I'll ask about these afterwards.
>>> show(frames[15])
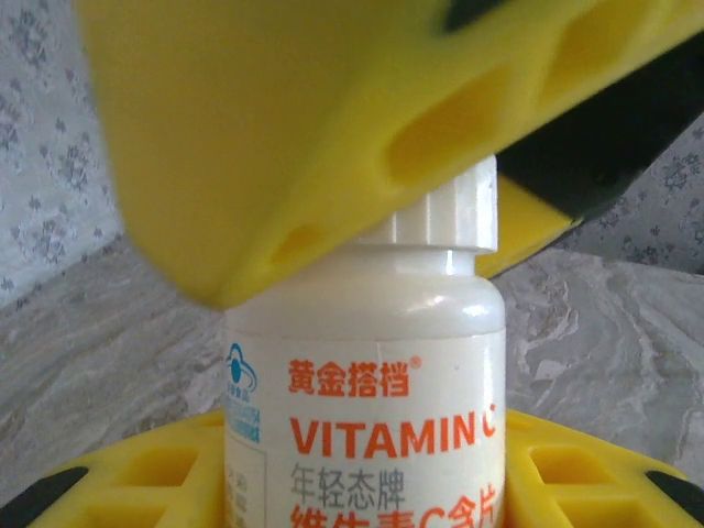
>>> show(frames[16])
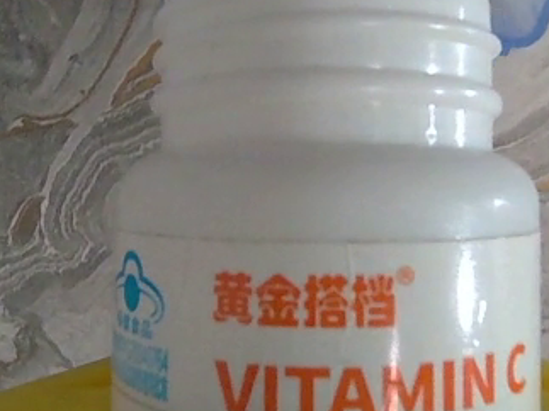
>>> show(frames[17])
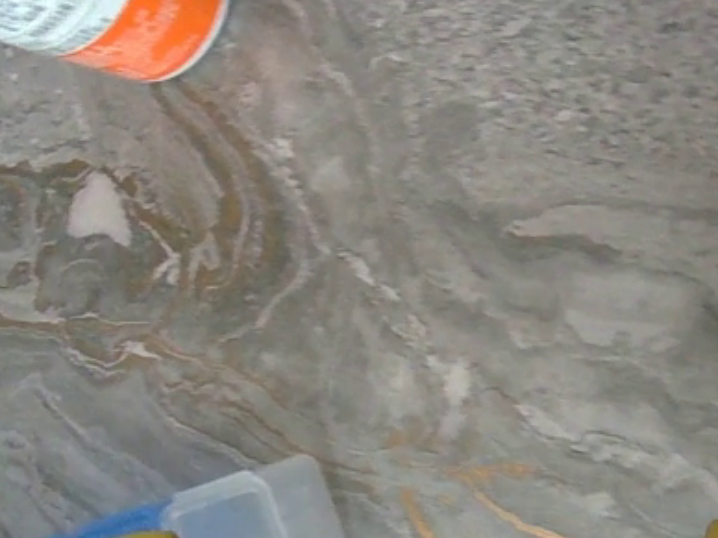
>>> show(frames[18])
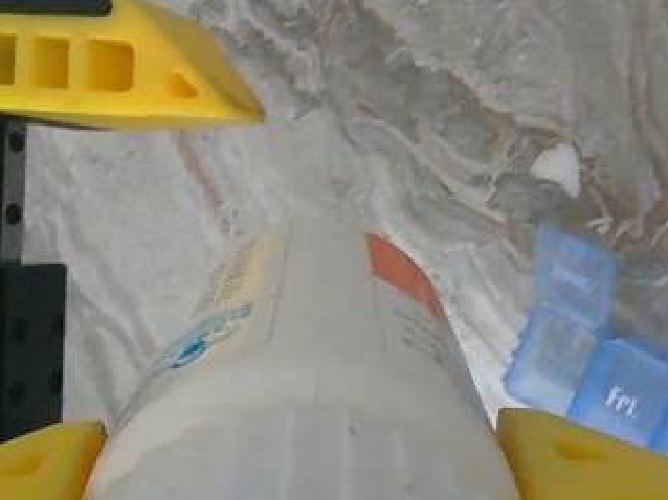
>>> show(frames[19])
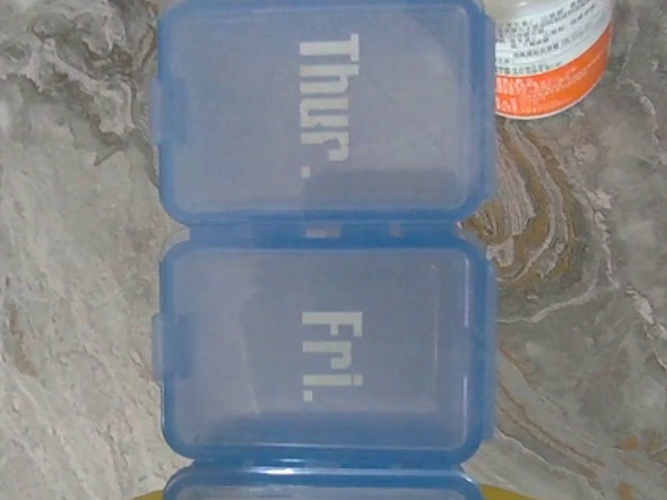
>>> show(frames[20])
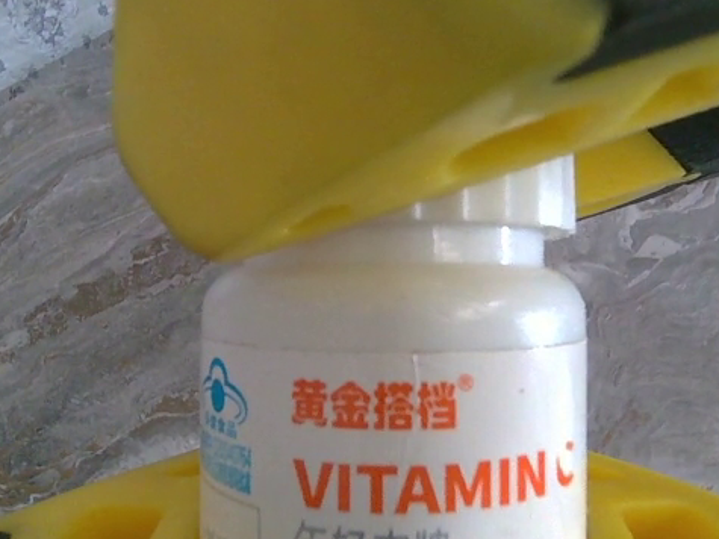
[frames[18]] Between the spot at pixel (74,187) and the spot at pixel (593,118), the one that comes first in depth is the spot at pixel (593,118).
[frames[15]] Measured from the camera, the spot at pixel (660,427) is 33.1 cm away.
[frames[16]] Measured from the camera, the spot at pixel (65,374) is 8.6 cm away.
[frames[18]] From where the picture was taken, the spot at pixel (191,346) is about 8.7 cm away.
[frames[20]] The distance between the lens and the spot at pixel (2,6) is 47.8 cm.
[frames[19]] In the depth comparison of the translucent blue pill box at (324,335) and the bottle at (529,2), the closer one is the translucent blue pill box.
